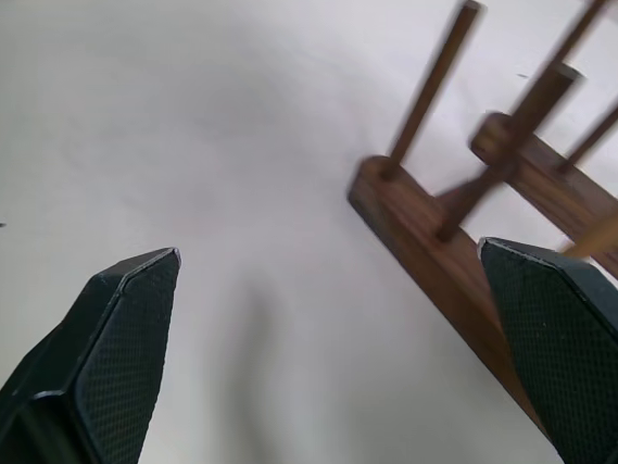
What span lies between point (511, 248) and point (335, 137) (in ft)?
0.51

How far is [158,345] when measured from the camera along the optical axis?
8.5 centimetres

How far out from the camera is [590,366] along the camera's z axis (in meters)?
0.07

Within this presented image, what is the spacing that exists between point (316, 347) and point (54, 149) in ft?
0.47

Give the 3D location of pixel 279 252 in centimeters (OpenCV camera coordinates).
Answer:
(-1.3, 0.9, 18.2)

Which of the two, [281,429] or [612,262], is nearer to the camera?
[281,429]

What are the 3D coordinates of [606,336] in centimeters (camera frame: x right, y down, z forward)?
(4.4, 1.5, 6.5)

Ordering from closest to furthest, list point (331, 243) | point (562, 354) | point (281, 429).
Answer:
point (562, 354)
point (281, 429)
point (331, 243)

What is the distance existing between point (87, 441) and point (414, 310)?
14.5 centimetres

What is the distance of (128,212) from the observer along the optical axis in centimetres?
17.5

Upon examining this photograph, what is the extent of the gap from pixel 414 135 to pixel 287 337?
10.0 cm

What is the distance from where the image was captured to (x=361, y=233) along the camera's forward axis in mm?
201

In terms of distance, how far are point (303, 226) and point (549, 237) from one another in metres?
0.13

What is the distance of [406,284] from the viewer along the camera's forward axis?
0.19 m

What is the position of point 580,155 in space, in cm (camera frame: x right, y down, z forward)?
(14.5, -4.1, 23.4)

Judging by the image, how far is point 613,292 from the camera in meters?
0.07

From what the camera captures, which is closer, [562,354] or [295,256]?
[562,354]

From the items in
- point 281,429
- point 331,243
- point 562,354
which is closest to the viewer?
point 562,354

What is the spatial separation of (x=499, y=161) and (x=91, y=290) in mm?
139

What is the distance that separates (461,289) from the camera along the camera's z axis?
0.17m

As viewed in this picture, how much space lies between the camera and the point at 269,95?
24.5 centimetres

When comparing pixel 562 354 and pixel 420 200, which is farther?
pixel 420 200

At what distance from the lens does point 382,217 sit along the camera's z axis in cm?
19.2
